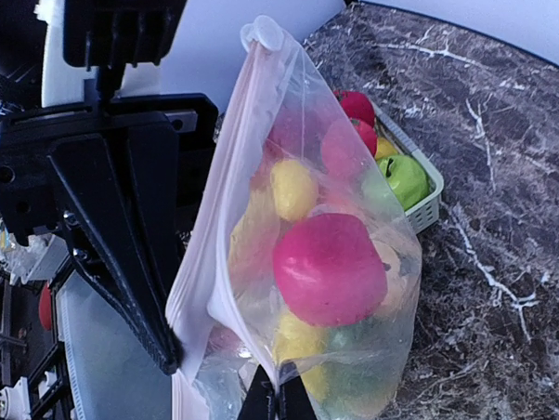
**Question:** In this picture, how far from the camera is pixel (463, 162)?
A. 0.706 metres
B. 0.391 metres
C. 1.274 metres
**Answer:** B. 0.391 metres

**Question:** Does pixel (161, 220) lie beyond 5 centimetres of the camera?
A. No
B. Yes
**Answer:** B. Yes

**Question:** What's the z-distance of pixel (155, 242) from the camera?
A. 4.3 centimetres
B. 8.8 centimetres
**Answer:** B. 8.8 centimetres

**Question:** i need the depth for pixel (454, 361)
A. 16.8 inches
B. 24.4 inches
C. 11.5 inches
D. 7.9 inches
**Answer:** C. 11.5 inches

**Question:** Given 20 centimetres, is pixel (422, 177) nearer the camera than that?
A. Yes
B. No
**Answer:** B. No

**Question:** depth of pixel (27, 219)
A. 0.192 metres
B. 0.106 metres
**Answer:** B. 0.106 metres

